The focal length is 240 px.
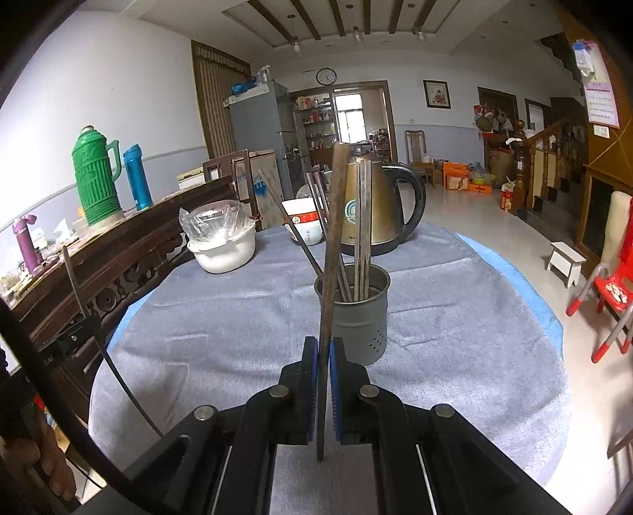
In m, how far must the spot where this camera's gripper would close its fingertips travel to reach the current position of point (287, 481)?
0.16

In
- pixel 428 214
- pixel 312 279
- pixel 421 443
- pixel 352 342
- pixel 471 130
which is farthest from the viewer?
pixel 471 130

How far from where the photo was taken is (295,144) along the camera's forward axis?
3.06m

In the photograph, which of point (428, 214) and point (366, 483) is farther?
point (428, 214)

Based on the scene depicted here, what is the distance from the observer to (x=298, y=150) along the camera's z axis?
322.1 cm

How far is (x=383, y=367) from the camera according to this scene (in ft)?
0.88

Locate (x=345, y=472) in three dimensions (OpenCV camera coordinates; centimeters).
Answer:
(2.3, 17.6, 17.1)

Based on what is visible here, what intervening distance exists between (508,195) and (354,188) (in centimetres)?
309.7

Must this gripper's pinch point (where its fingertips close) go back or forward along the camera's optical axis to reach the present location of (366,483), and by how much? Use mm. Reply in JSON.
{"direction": "forward", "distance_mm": 28}

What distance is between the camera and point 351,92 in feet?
11.79

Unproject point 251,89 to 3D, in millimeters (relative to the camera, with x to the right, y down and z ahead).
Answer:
(-834, -2292, 2186)

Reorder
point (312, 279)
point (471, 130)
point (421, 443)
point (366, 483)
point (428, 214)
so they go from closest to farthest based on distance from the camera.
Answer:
point (421, 443)
point (366, 483)
point (312, 279)
point (428, 214)
point (471, 130)

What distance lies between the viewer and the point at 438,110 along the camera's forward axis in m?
3.27

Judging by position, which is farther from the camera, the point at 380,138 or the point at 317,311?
the point at 380,138

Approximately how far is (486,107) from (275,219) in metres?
4.55

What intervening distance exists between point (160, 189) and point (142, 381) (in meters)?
1.87

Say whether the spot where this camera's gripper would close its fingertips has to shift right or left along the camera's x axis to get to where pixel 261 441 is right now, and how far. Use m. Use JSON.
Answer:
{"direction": "left", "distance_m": 0.017}

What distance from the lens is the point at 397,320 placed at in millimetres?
337

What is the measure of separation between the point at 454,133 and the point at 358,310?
4862mm

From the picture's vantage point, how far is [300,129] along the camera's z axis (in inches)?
131.27

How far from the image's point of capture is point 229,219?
1.671 feet

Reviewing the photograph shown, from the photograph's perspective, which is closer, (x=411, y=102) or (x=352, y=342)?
(x=352, y=342)

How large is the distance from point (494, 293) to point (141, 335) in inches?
25.97

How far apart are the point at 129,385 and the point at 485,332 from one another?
54.6 cm

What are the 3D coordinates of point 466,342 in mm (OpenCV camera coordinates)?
(193, 83, 273)

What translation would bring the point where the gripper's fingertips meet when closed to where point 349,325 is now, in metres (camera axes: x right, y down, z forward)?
(0.029, 0.011, 0.117)

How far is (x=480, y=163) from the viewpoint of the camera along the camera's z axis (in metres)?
3.56
